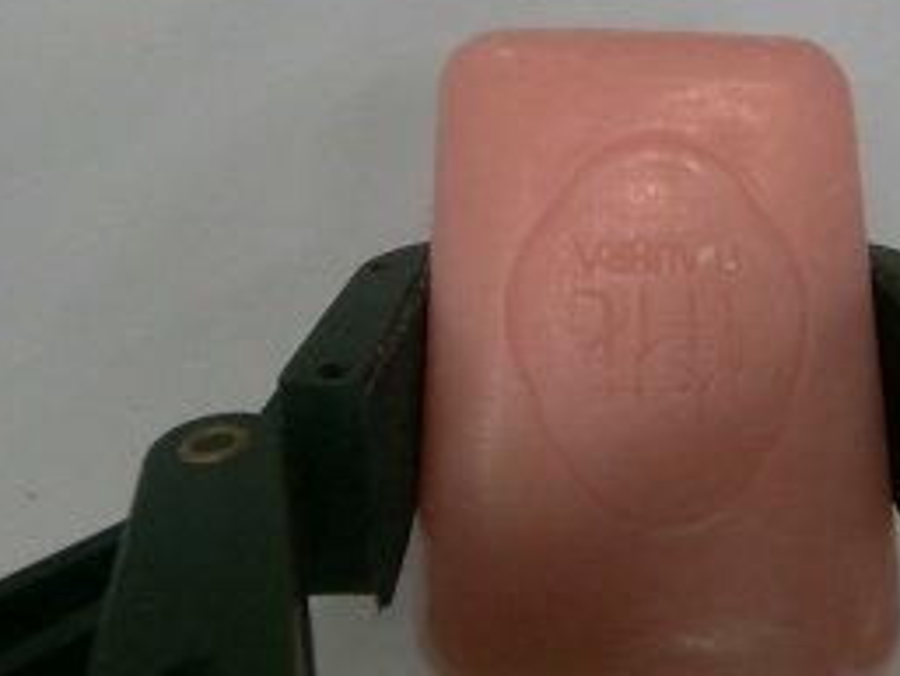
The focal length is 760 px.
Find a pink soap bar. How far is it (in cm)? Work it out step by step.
Pixel: (656, 481)
Edges: (432, 353), (873, 353)
Size in the image = 873 − 432 = 441 px
Actual size ≈ 4.8 cm
Distance from the camera = focal length × actual size / size in the image = 760 × 4.8 / 441 = 8.3 cm
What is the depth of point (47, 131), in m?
0.125
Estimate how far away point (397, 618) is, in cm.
8.9
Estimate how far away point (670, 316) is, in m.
0.079
